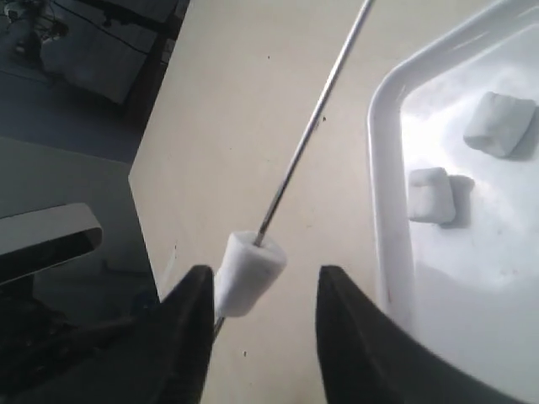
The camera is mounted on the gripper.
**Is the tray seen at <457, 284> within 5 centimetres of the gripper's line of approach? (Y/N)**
N

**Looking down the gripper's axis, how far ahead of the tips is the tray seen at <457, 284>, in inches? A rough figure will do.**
I'd say 2 inches.

